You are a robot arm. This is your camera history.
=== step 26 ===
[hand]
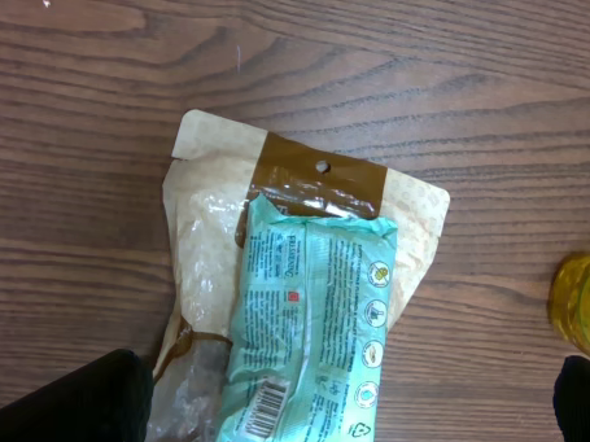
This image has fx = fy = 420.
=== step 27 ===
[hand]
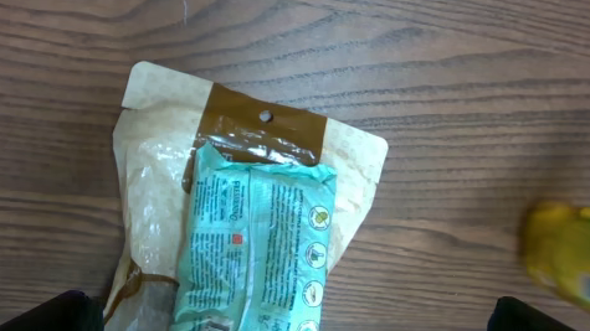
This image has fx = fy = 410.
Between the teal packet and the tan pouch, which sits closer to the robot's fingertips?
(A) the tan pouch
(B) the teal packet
(B) the teal packet
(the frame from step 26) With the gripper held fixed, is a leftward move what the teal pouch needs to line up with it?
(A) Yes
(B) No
(B) No
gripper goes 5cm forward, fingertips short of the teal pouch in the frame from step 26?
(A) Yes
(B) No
(A) Yes
